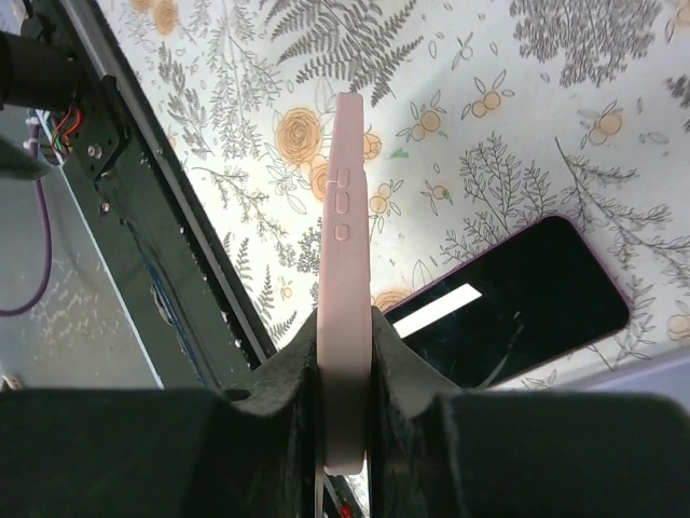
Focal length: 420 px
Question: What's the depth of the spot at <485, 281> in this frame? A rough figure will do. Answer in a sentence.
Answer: In camera coordinates, the spot at <485, 281> has a depth of 24 centimetres.

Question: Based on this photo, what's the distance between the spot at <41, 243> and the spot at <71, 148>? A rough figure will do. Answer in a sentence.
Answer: The spot at <41, 243> and the spot at <71, 148> sit about 14 centimetres from each other.

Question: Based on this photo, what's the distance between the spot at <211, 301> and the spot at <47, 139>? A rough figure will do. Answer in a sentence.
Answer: distance from the spot at <211, 301> to the spot at <47, 139> is roughly 30 centimetres

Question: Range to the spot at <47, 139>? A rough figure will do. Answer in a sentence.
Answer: The camera's distance to the spot at <47, 139> comes out to 47 centimetres.

